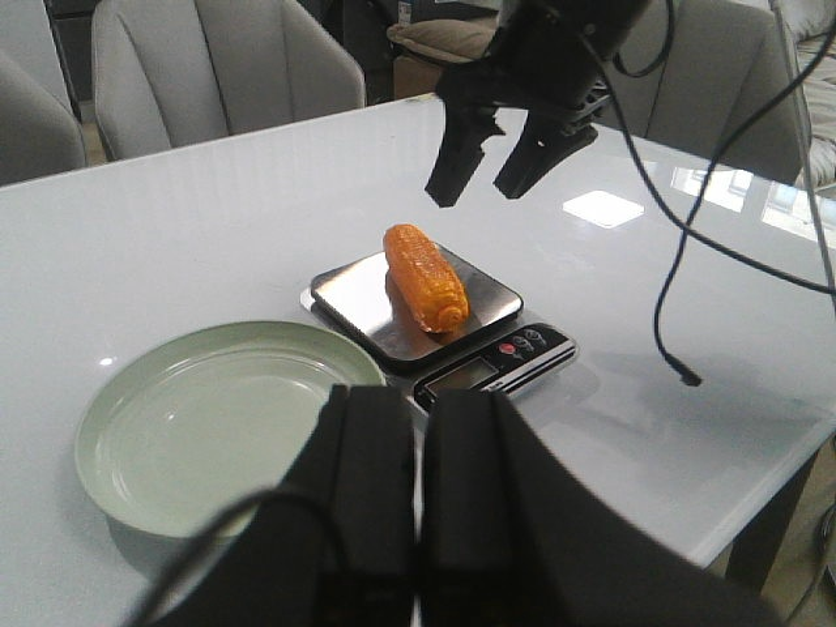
A grasp on the corn requires a jaw opening of about 45 mm.
The plate is roughly 191 mm across.
The range from the camera to the plate is 441 mm.
